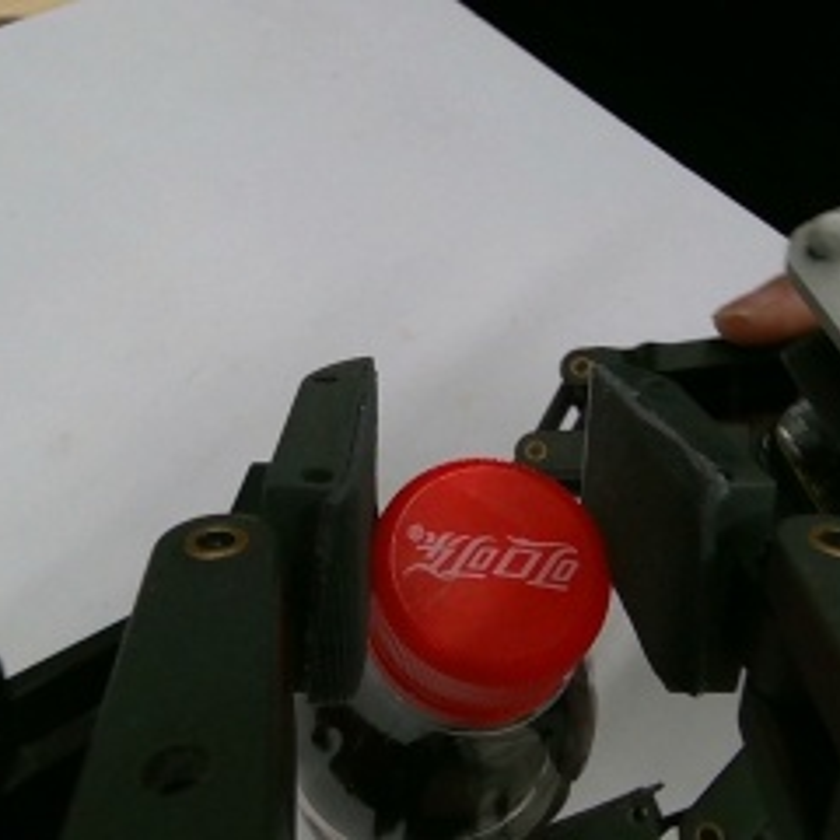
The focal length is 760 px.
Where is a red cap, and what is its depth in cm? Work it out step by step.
Location: (488, 554)
Endpoints: (490, 463), (490, 726)
Apparent size = 726 − 463 = 263 px
Actual size ≈ 3.5 cm
Distance = focal length × actual size / apparent size = 760 × 3.5 / 263 = 10.1 cm
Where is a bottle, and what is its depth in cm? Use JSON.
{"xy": [495, 603], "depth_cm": 9.4}
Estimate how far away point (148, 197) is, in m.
0.355
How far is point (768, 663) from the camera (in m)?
0.078
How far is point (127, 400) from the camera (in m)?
0.302
